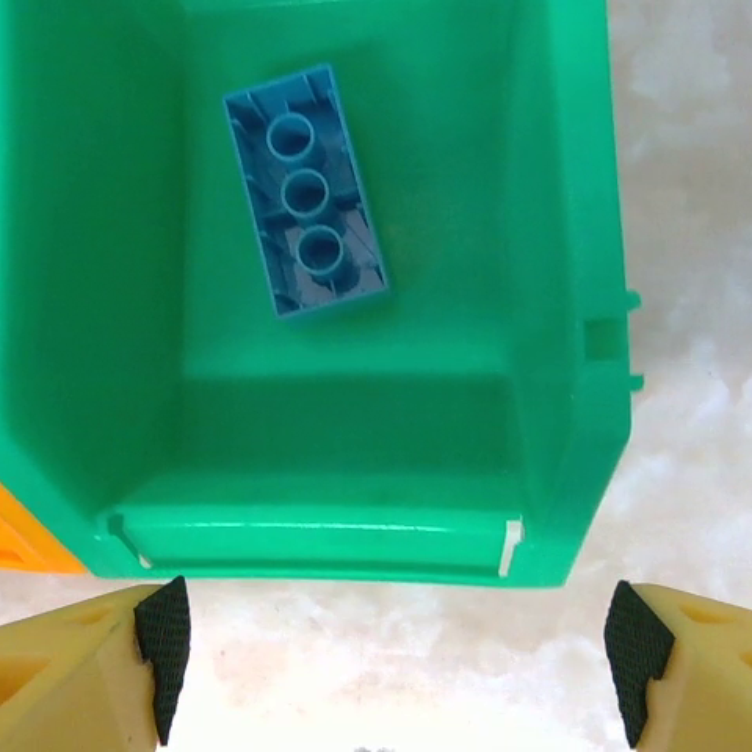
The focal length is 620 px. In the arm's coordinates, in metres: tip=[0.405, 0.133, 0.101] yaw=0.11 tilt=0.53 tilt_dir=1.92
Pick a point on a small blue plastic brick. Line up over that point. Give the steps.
Small blue plastic brick: pixel (306, 196)
Spot straight below the gripper: (423, 548)
Error right in the picture ≈ -0.033 m
Error up in the picture ≈ 0.091 m
Picture right, in the arm's axes = (cos(yaw), sin(yaw)) = (cos(0.11), sin(0.11)) = (0.994, 0.110)
Picture up, in the arm's axes = (-sin(yaw), cos(yaw)) = (-0.110, 0.994)
Move = error right · picture right + error up · picture up = -0.033 · (0.994, 0.110) + 0.091 · (-0.110, 0.994) = (-0.043, 0.087) m
New position = tip + move = (0.405, 0.133) + (-0.043, 0.087) = (0.362, 0.220) m
Length of the move = √((-0.043)² + 0.087²) = 0.097 m
Lined up before moving (within 0.02 m)? 0.097 ≥ 0.02, so no
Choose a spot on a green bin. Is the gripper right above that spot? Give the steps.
Green bin: pixel (428, 431)
Spot straight below the gripper: (423, 548)
Error right in the picture ≈ -0.002 m
Error up in the picture ≈ 0.026 m
Picture right, in the arm's axes = (cos(yaw), sin(yaw)) = (cos(0.11), sin(0.11)) = (0.994, 0.110)
Picture up, in the arm's axes = (-sin(yaw), cos(yaw)) = (-0.110, 0.994)
Move = error right · picture right + error up · picture up = -0.002 · (0.994, 0.110) + 0.026 · (-0.110, 0.994) = (-0.005, 0.026) m
New position = tip + move = (0.405, 0.133) + (-0.005, 0.026) = (0.400, 0.159) m
Length of the move = √((-0.005)² + 0.026²) = 0.026 m
Lined up (within 0.02 m)? 0.026 ≥ 0.02, so no
